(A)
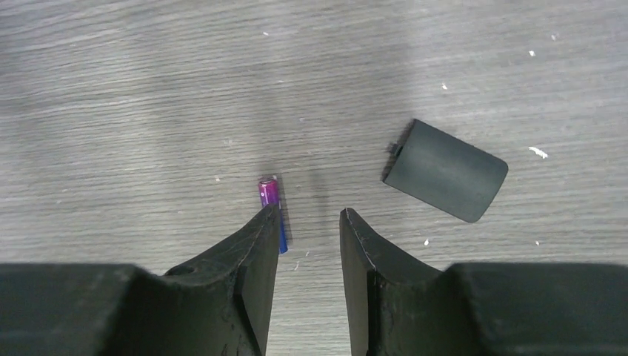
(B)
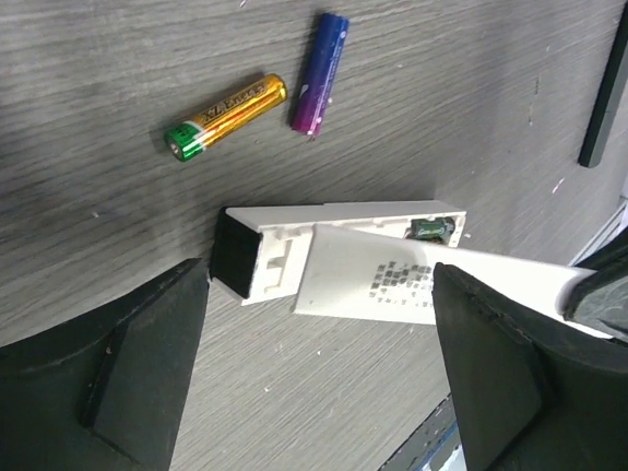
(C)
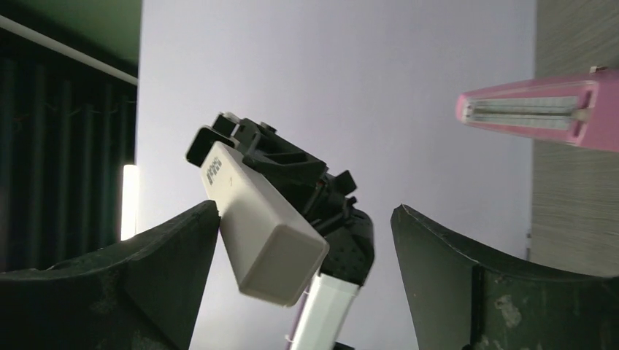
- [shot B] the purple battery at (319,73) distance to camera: 168 millimetres.
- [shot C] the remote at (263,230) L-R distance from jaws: Left 14 millimetres.
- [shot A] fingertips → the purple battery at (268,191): 42 millimetres.
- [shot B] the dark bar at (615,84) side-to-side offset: Right 267 millimetres.
